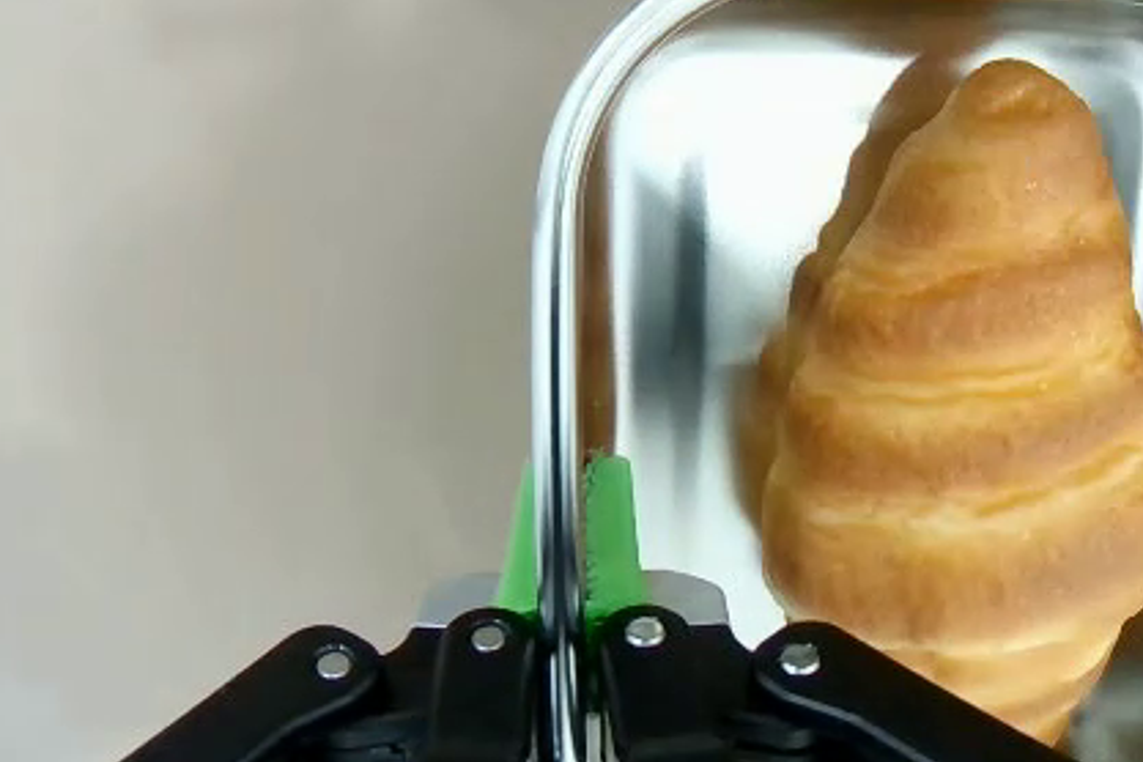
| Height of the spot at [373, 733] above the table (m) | 0.184 |
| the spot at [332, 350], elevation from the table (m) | 0.000 |
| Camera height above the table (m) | 0.267 |
